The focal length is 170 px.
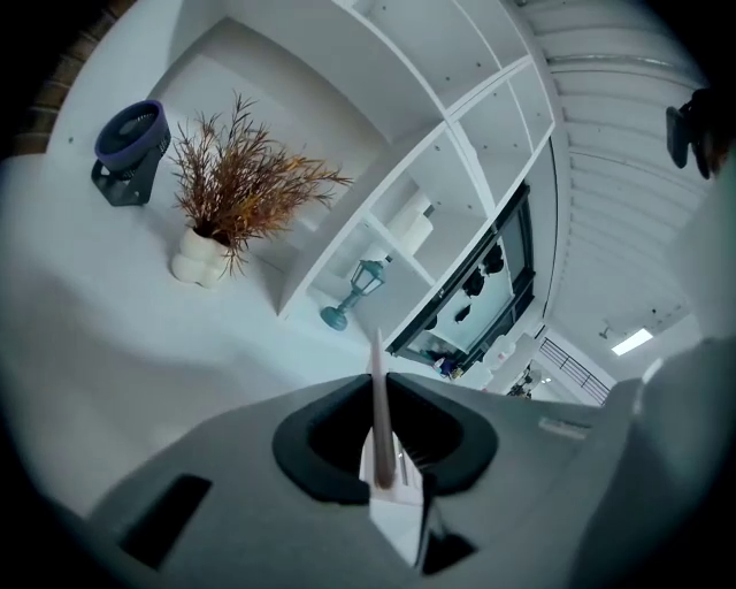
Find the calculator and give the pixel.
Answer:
(378,403)

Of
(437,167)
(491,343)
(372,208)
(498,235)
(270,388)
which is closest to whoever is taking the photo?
(270,388)

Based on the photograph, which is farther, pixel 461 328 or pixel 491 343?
pixel 491 343

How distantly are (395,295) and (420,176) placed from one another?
37.3cm

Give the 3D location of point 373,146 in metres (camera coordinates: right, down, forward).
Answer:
(0.005, -0.453, 0.447)

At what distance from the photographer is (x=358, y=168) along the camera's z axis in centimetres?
47.1

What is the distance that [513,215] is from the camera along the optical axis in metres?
1.30

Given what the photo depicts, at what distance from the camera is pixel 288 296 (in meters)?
0.32

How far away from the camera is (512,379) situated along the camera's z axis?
7.707ft

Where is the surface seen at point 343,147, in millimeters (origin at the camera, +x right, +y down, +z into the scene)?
(-84, -426, 422)

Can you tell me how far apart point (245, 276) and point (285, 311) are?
12.3 centimetres

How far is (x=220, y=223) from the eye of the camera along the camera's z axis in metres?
0.17

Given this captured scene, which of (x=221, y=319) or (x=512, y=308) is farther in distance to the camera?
(x=512, y=308)

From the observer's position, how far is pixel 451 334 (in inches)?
79.58

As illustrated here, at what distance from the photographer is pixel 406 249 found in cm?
39.1

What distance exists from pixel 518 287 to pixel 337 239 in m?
3.19

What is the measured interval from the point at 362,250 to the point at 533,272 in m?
3.12

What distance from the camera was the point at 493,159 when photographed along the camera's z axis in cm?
45.6
